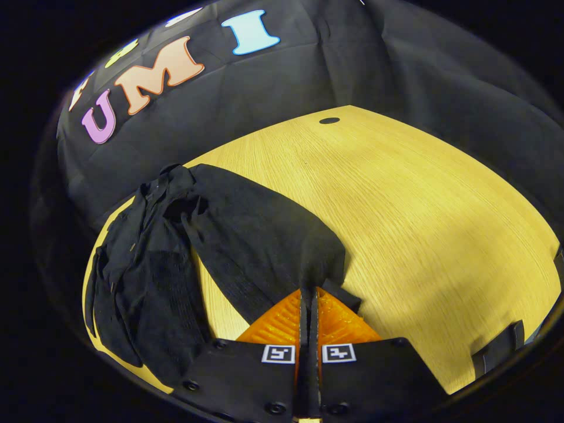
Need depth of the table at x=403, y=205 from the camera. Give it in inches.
6.8 in

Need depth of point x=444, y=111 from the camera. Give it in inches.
16.2 in

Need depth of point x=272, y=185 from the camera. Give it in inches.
10.8 in

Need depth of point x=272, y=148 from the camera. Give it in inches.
15.5 in

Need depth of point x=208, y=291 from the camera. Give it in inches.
6.8 in

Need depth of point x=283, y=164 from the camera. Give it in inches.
12.5 in

